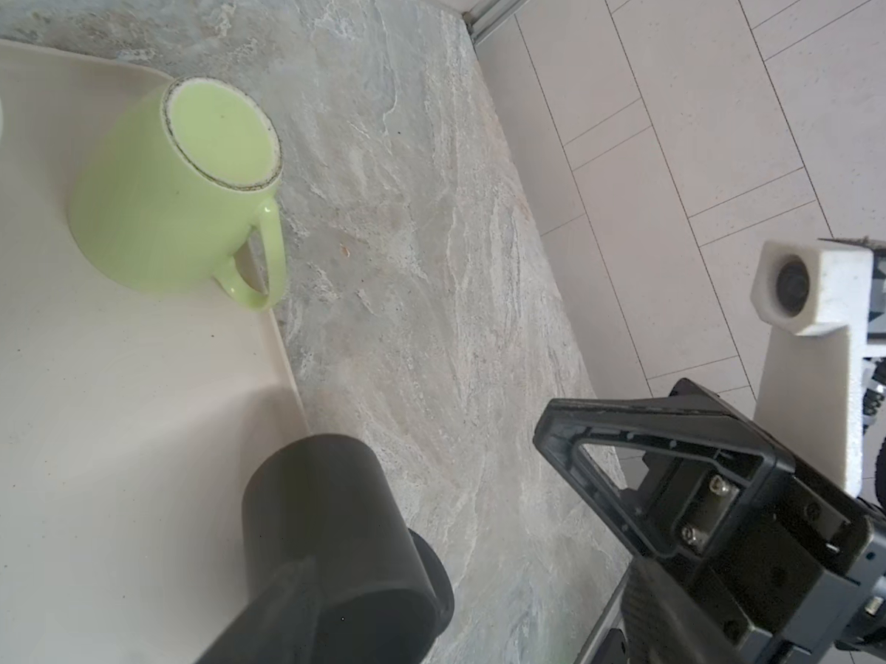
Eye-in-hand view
- the pale green mug, width
In centimeters, please. Answer in a sentence.
- To grasp the pale green mug, the gripper must open about 9.5 cm.
- What depth does the camera see the pale green mug at in centimeters? Answer in a sentence.
- The depth of the pale green mug is 22.4 cm.
